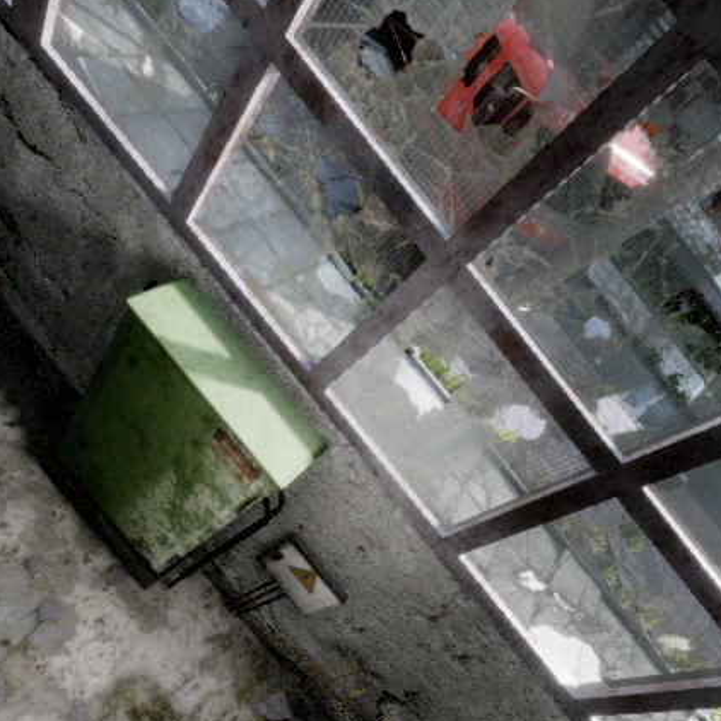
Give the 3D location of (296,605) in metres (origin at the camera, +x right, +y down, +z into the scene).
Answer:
(-0.52, 2.01, 4.22)

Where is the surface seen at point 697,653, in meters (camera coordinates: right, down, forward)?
(6.21, 5.42, 9.59)

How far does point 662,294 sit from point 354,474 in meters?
19.1

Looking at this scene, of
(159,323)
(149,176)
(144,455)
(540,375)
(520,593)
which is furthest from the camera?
(520,593)

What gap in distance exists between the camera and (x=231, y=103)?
288 cm

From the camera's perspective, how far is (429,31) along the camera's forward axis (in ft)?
40.0

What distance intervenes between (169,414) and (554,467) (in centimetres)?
822

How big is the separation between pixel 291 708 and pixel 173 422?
3.21 meters

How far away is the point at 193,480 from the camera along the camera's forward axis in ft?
11.5

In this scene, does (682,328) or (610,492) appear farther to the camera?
(682,328)

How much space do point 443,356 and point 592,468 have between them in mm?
6875

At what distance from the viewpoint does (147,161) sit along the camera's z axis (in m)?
3.43

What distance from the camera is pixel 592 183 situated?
2109 cm

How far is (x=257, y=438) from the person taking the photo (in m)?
3.09

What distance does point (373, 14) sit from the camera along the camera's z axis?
11298mm

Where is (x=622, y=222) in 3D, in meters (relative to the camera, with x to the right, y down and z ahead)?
(3.27, -1.66, 7.18)

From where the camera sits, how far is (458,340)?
897 cm

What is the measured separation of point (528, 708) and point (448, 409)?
5653 millimetres

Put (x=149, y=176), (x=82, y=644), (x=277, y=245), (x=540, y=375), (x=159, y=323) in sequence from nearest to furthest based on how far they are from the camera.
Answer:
1. (x=540, y=375)
2. (x=159, y=323)
3. (x=149, y=176)
4. (x=82, y=644)
5. (x=277, y=245)

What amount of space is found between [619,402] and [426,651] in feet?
34.5

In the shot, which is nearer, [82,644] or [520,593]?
[82,644]

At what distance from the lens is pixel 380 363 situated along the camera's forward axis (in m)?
8.38

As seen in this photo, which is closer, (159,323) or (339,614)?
(159,323)
